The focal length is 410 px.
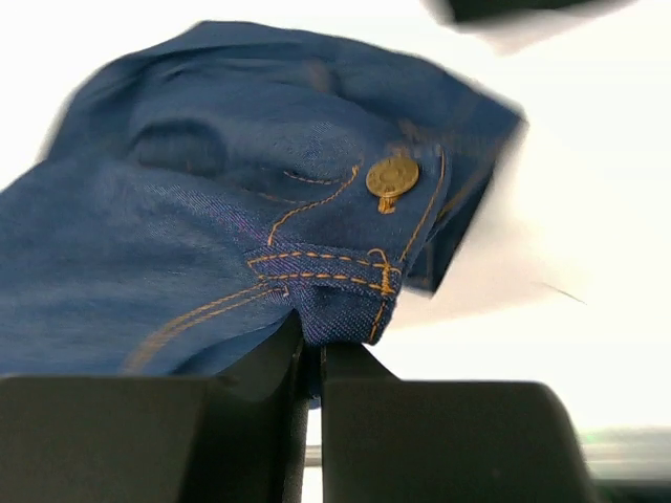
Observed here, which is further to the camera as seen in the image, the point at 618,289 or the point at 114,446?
the point at 618,289

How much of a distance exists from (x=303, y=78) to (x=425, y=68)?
0.090m

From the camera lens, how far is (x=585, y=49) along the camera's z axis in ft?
0.900

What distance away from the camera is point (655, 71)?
26.7 centimetres

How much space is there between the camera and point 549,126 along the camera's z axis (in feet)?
0.971

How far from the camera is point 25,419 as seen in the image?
1.27 inches

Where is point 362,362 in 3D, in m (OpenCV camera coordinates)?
(0.006, 0.022, 0.087)

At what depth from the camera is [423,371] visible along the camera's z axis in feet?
1.312

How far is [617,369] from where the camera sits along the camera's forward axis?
1.135 feet

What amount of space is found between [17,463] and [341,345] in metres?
0.072

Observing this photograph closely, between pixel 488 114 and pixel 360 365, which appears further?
pixel 488 114

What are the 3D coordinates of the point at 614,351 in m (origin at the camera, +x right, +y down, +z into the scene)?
(0.234, 0.079, 0.341)

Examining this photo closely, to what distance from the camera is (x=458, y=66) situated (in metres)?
0.300

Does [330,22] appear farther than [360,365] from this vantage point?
Yes

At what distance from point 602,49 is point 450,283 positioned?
0.658 ft

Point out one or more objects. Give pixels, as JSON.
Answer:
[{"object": "brass button", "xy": [392, 177]}]

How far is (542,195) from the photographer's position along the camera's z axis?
12.35 inches

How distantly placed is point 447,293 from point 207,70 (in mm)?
273
